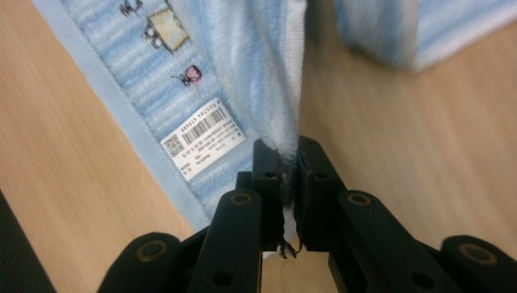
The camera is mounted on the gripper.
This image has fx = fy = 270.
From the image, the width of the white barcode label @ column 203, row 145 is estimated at 0.027 m.
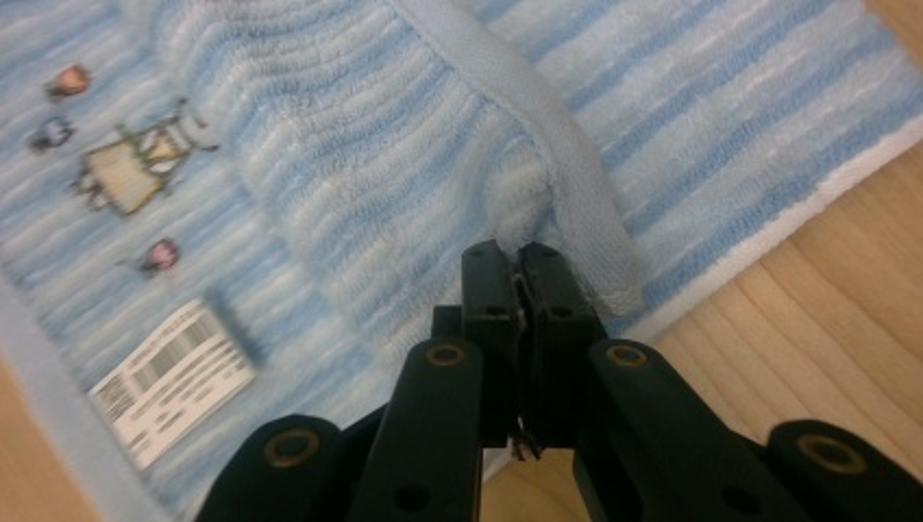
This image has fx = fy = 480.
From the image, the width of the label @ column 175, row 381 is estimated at 0.034 m.
